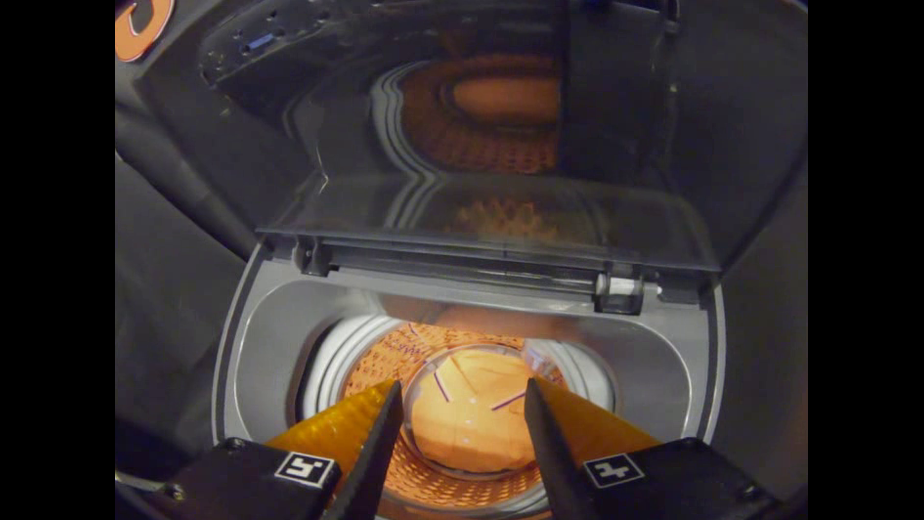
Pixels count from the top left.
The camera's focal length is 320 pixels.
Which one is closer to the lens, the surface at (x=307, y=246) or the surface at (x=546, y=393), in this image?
the surface at (x=546, y=393)
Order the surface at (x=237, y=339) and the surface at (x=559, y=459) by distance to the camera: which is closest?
the surface at (x=559, y=459)
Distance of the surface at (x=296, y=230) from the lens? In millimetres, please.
around 241 mm
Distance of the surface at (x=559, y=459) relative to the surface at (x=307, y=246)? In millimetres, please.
around 249 mm
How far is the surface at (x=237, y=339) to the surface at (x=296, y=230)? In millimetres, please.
around 123 mm
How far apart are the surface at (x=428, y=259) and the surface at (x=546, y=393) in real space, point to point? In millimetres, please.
around 130 mm
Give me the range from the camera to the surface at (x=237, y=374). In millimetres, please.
around 196 mm
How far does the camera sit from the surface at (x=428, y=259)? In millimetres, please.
around 219 mm
